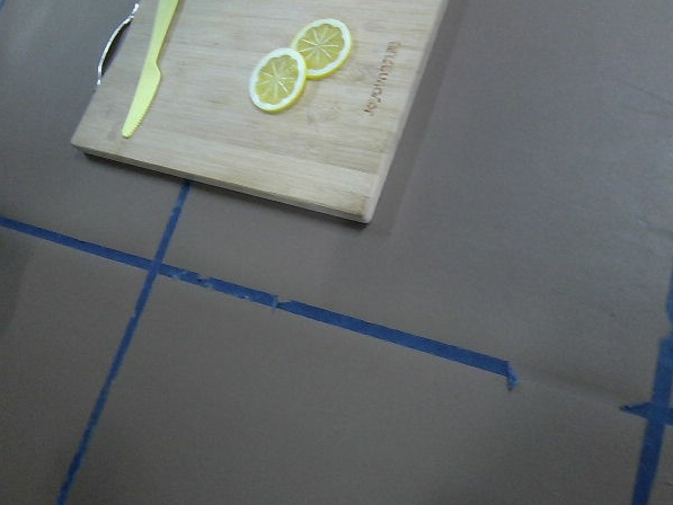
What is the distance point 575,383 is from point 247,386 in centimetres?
23.1

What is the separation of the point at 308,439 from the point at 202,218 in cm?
21.1

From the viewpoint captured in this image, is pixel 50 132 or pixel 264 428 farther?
pixel 50 132

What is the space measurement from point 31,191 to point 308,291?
13.41 inches

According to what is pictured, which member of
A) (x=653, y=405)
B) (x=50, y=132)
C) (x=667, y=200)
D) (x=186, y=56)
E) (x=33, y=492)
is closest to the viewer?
(x=653, y=405)

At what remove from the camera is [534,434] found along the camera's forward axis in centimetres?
32.7

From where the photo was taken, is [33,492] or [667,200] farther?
[33,492]

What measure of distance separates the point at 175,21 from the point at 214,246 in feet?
0.824

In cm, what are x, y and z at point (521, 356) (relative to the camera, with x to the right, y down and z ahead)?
(12.2, 6.9, 34.3)

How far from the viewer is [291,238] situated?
0.426 meters

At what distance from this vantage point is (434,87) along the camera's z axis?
0.424 m

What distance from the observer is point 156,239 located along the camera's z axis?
47.2cm

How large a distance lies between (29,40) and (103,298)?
1.222ft

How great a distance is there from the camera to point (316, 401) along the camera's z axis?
379 mm

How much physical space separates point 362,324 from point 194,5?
1.230 feet

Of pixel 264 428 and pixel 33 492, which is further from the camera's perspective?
pixel 33 492

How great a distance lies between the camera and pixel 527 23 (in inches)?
16.31

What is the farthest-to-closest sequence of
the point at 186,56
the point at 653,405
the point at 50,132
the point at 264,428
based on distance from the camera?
the point at 50,132 > the point at 186,56 > the point at 264,428 > the point at 653,405

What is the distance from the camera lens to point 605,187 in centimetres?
35.7

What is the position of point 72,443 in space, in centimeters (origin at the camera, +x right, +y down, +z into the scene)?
(-21.9, 15.9, 43.7)

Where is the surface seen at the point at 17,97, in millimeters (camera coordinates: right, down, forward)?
(-368, -179, 602)

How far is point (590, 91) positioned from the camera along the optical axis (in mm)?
381

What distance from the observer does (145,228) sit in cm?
47.9
